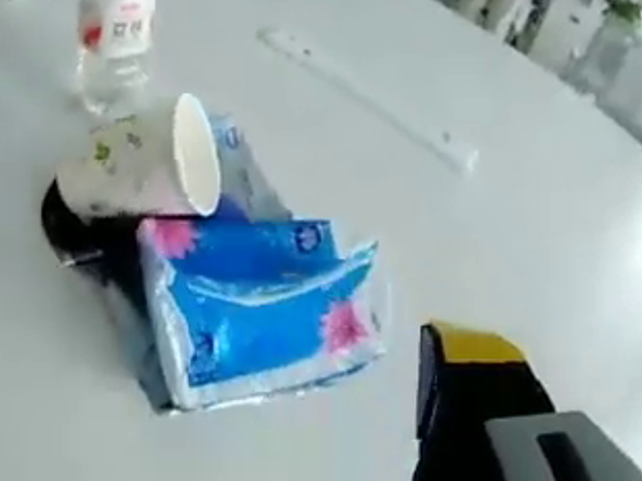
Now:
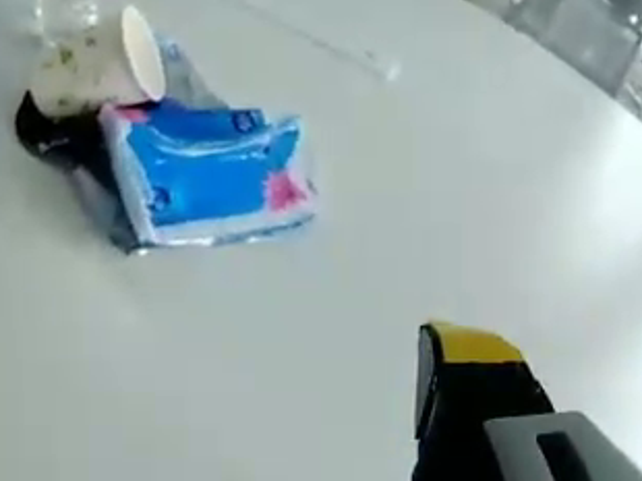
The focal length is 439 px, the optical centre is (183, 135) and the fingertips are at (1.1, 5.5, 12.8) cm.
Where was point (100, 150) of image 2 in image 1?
[135, 271]
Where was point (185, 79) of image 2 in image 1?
[243, 175]
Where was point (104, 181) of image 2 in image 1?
[138, 308]
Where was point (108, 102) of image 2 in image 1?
[150, 217]
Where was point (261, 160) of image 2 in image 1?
[323, 293]
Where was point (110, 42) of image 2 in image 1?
[157, 145]
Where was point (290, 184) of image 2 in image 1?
[353, 318]
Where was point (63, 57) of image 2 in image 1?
[99, 152]
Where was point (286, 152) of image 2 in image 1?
[354, 284]
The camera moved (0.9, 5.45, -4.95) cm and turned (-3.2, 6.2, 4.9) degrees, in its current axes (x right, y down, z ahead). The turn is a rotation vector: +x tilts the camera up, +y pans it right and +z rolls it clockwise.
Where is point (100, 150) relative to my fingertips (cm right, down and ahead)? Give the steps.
Match in image 1: (135, 271)
Lens distortion: small
Without the rotation = (135, 271) rotated by (3.2, -6.2, -4.9) degrees = (98, 252)
Parallax in y = 252 - 150 = 102 px
Pixels from centre = 252 - 135 = 117 px
Depth = (focal length * move down - pixels from centre * move ahead) / parallax = (439 * 5.45 - 117 * (-4.95)) / 102 = (2392.55 - (-579.15)) / 102 = 2971.7 / 102 = 29.1 cm
Right of the camera = (x - centre x) * depth / focal length = (100 - 183) * 29.1 / 439 = -5.5 cm
Down from the camera = (y - centre y) * depth / focal length = (150 - 135) * 29.1 / 439 = 1.0 cm
Offset = (right, down, depth) - fingertips = (-5.5, 1.0, 29.1) - (1.1, 5.5, 12.8) = (-6.6, -4.5, 16.3) cm
Would closing now pinch that exact spot? no
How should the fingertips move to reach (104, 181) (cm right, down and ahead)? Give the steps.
Match in image 1: (138, 308)
Lens distortion: small
Without the rotation = (138, 308) rotated by (3.2, -6.2, -4.9) degrees = (105, 288)
Parallax in y = 288 - 181 = 107 px
Pixels from centre = 288 - 135 = 153 px
Depth = (focal length * move down - pixels from centre * move ahead) / parallax = (439 * 5.45 - 153 * (-4.95)) / 107 = (2392.55 - (-757.35)) / 107 = 3149.9 / 107 = 29.4 cm
Right of the camera = (x - centre x) * depth / focal length = (104 - 183) * 29.4 / 439 = -5.3 cm
Down from the camera = (y - centre y) * depth / focal length = (181 - 135) * 29.4 / 439 = 3.1 cm
Offset = (right, down, depth) - fingertips = (-5.3, 3.1, 29.4) - (1.1, 5.5, 12.8) = (-6.4, -2.4, 16.6) cm
Would closing now pinch that exact spot? no
